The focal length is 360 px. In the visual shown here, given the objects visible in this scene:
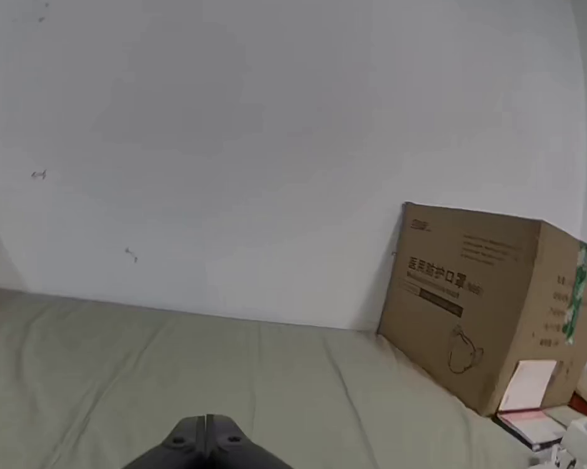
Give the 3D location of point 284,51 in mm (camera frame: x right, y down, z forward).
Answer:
(-3, -615, 1114)

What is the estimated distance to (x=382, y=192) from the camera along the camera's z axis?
1.285 m

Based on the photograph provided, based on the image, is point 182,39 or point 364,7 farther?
point 364,7

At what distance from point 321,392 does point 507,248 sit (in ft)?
1.953

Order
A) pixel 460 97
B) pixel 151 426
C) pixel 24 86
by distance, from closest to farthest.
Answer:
pixel 151 426, pixel 24 86, pixel 460 97

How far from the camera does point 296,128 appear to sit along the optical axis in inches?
45.46

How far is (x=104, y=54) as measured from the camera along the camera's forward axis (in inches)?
36.39

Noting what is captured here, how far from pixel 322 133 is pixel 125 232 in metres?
0.721

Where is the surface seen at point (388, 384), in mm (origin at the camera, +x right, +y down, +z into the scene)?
(261, 374, 858)

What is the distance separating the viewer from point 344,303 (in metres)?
1.283

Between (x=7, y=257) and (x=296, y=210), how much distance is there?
975mm

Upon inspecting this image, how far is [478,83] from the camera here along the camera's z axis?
138.1cm

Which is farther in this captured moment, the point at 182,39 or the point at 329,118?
the point at 329,118

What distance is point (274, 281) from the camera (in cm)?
118.5

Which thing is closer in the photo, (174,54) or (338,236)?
(174,54)

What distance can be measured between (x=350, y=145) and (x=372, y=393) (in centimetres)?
80.5

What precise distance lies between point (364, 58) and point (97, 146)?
968 millimetres

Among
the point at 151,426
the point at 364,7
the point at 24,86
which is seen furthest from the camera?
the point at 364,7

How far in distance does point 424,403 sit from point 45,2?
5.372 ft

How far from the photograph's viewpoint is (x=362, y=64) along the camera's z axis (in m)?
1.208

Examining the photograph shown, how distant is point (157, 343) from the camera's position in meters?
0.791

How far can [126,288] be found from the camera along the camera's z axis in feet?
3.365

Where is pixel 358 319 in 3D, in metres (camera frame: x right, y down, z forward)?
(0.252, 0.311, 1.313)
